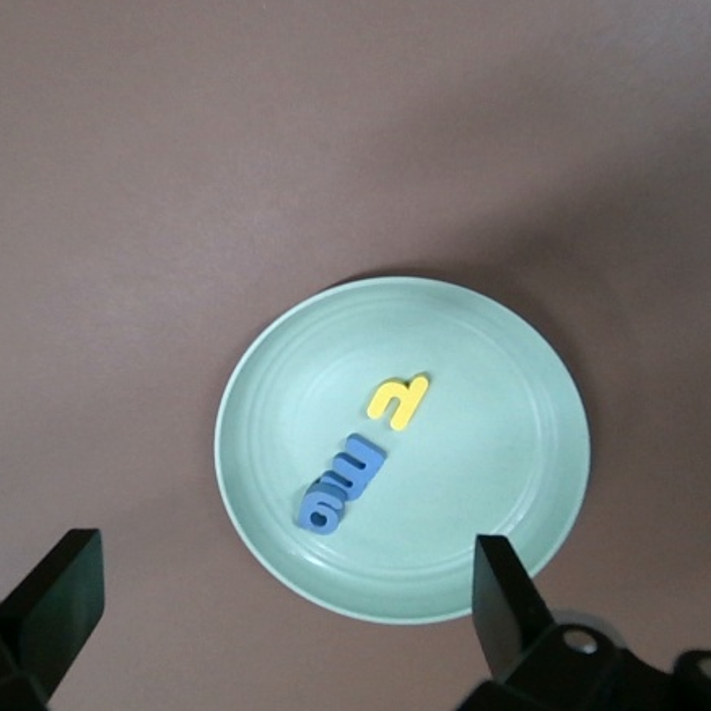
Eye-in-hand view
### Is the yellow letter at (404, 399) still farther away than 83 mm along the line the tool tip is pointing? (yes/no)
Yes

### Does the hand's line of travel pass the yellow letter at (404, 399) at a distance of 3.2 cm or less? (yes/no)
No

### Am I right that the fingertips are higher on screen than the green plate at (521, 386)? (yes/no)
No

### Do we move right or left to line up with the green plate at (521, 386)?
Right

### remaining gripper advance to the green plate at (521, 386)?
17.6 cm

